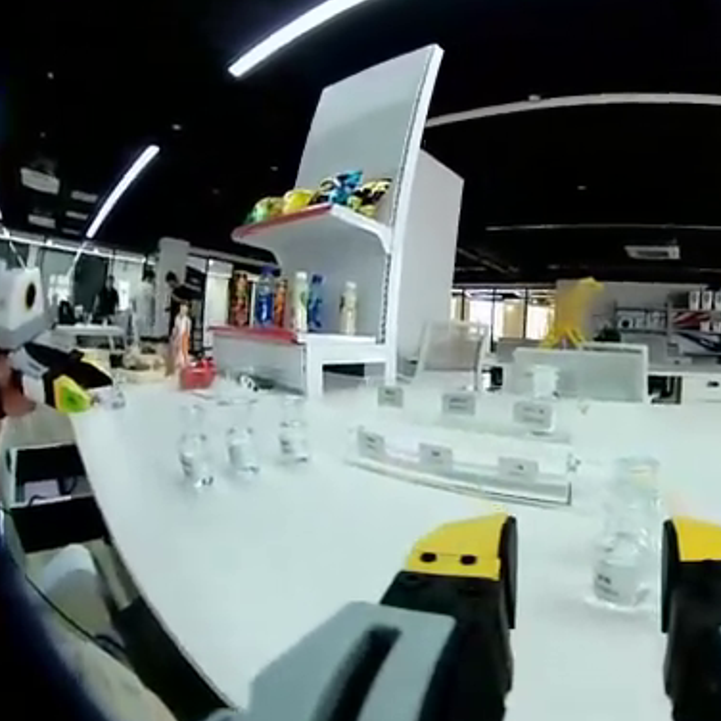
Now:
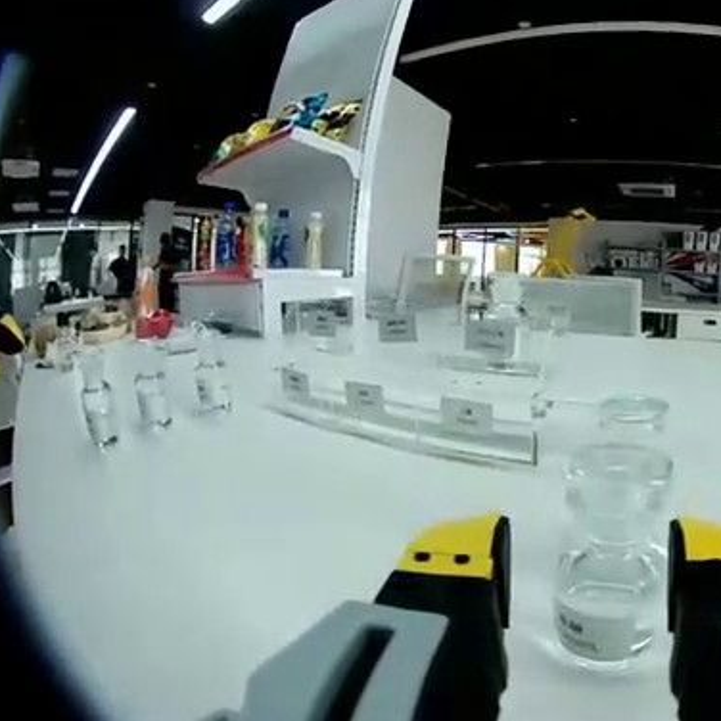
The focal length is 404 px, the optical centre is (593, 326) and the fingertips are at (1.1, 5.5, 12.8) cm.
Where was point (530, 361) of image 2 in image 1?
[558, 430]
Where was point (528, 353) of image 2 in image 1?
[558, 424]
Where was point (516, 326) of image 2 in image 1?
[554, 407]
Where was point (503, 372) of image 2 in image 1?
[540, 438]
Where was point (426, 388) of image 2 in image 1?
[477, 448]
